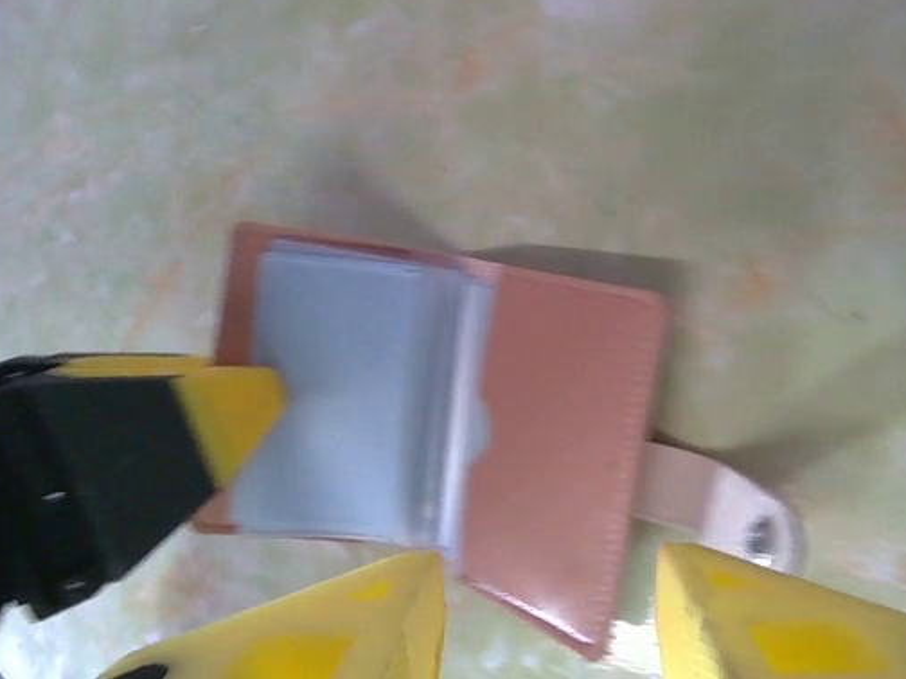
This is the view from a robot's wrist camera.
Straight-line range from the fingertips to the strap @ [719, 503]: 10.7 centimetres.
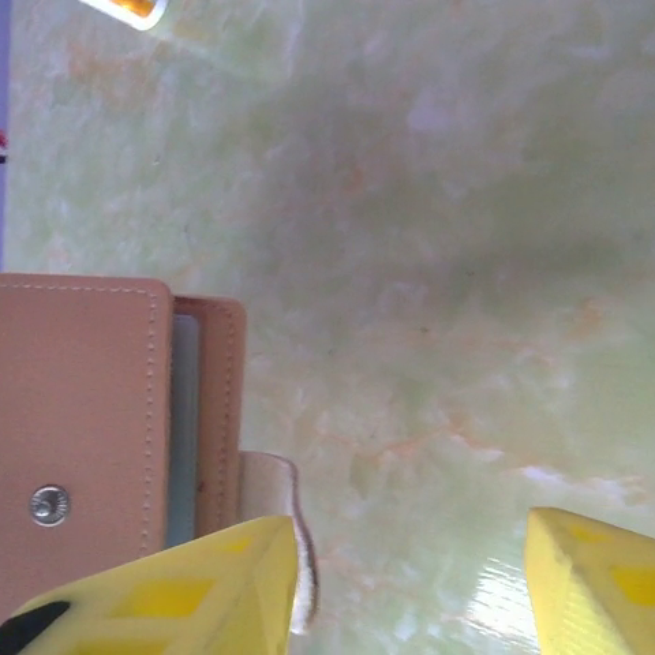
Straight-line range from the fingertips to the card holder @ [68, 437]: 8.1 centimetres.
